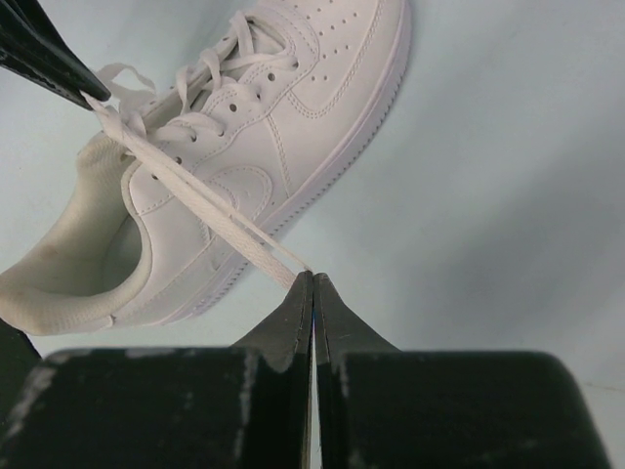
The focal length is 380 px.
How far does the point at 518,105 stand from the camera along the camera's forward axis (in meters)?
0.222

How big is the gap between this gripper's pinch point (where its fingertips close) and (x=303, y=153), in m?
0.093

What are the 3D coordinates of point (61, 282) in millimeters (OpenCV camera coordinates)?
(-145, 26, 214)

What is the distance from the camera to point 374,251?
0.809 feet

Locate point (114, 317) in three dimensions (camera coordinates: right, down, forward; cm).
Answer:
(-10.8, 4.3, 20.2)

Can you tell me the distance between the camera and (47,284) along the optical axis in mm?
206

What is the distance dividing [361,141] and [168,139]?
11.7 cm

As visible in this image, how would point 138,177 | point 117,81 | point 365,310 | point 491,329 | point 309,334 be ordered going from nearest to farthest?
point 309,334
point 138,177
point 491,329
point 365,310
point 117,81

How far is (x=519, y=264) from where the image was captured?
0.220 metres

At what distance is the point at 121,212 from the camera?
0.230m

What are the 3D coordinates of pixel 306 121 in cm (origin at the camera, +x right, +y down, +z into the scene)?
(-0.6, -6.3, 20.9)

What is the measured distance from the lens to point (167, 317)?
9.61 inches

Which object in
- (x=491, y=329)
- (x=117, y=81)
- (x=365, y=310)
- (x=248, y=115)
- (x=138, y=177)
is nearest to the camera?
(x=138, y=177)

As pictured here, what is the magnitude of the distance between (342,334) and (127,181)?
13.3 centimetres

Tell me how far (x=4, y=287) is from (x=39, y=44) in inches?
4.63

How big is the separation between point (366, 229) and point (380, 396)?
0.719 ft

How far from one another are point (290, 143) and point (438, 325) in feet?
0.460

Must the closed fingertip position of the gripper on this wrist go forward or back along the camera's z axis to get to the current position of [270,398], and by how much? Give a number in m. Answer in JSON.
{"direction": "back", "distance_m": 0.106}

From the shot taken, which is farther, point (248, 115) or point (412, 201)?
point (412, 201)

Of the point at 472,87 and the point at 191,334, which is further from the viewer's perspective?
the point at 191,334

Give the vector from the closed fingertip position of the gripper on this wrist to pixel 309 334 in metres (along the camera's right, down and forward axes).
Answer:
(-0.001, 0.006, -0.060)

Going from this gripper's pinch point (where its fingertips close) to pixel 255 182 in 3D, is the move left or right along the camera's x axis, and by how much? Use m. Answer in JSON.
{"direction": "left", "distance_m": 0.032}

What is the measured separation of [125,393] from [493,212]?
0.751 ft

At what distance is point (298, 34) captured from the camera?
195 mm

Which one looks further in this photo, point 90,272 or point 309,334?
point 90,272

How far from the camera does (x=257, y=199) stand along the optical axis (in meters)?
0.213

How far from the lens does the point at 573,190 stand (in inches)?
8.35
